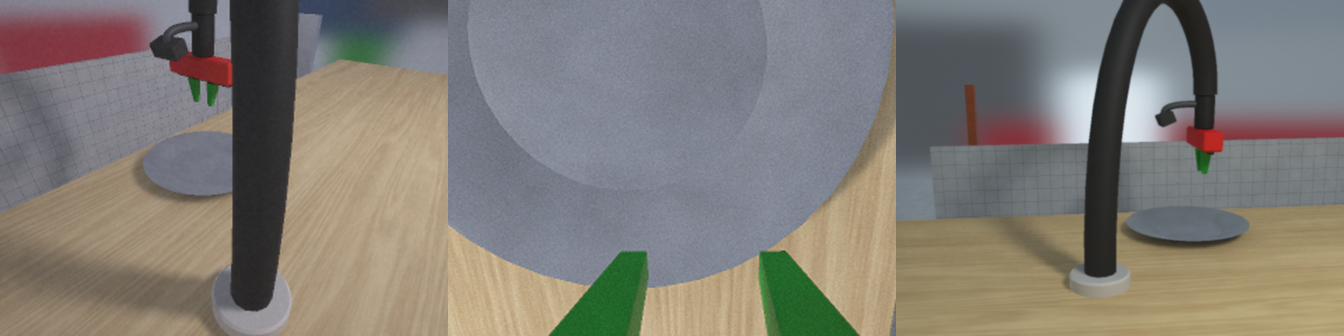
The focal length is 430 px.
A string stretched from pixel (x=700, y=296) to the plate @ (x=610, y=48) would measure 15 cm.
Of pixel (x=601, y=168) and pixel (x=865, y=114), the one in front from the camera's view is pixel (x=865, y=114).
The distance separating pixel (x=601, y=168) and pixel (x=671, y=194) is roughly 4 cm.
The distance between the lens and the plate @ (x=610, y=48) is 20 cm.
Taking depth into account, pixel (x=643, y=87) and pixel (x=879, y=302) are 19 cm apart.
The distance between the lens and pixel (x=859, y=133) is 20 cm.
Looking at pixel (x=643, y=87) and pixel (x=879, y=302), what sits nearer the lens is pixel (x=643, y=87).
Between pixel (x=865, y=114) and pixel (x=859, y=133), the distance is 1 cm.
